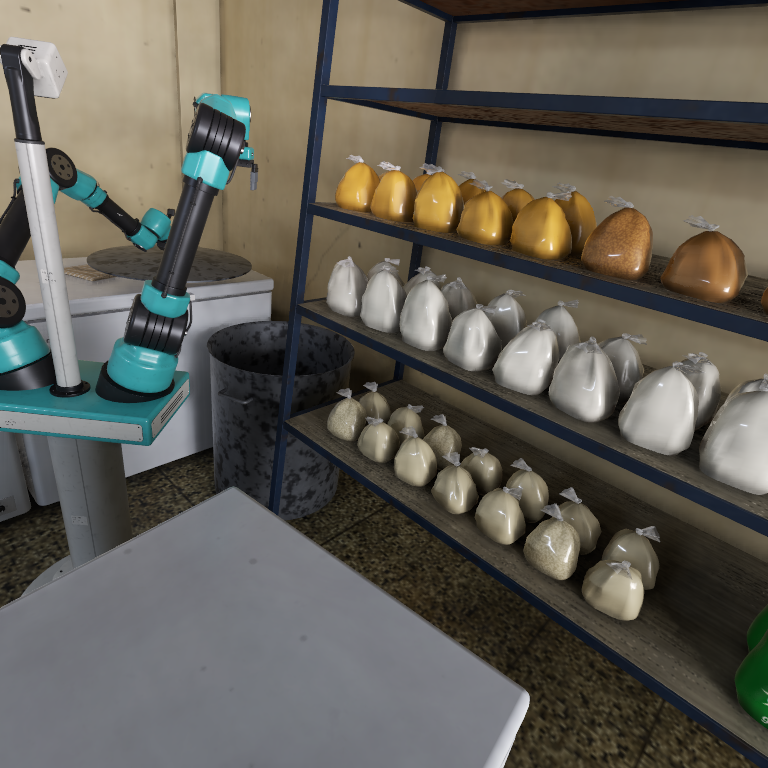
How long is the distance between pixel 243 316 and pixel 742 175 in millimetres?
1888

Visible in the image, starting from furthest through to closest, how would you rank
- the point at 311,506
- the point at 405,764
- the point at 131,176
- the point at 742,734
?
the point at 131,176 > the point at 311,506 > the point at 742,734 > the point at 405,764

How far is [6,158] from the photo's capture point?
2064 millimetres

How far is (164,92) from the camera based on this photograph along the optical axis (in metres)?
2.39

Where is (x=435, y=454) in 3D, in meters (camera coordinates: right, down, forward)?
(0.159, 0.218, 1.535)

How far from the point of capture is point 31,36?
1.98 meters

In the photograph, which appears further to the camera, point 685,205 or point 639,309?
point 639,309

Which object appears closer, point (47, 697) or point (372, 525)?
point (47, 697)

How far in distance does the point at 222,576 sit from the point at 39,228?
86.7 cm

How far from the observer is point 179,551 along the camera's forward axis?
0.80 meters

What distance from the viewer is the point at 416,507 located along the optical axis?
1372mm

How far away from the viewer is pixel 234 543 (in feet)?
2.71

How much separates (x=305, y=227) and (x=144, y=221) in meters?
0.69

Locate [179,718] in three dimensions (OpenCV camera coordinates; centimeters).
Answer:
(-23.7, 38.7, 57.4)

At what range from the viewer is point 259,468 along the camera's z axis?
1.99 meters

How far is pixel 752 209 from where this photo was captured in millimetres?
1210

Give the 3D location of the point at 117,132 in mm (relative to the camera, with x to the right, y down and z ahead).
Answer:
(-1244, -1174, 2316)

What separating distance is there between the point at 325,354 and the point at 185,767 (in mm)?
1889

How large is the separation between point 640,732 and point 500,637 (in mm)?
466

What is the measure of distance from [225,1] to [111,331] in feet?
5.61

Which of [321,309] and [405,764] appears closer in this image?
[405,764]

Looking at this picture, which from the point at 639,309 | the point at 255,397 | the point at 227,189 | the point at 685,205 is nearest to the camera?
the point at 685,205

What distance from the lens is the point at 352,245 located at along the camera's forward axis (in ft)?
7.12
